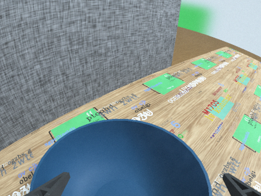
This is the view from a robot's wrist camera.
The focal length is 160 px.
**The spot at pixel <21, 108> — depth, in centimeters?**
50.0 cm

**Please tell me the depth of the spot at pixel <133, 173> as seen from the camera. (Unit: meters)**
0.175 m

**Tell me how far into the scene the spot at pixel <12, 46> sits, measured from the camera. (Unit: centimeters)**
39.6 cm

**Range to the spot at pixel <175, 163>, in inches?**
6.2 in

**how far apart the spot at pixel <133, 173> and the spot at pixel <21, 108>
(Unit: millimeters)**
522 mm

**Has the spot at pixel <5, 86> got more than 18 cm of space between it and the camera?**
yes

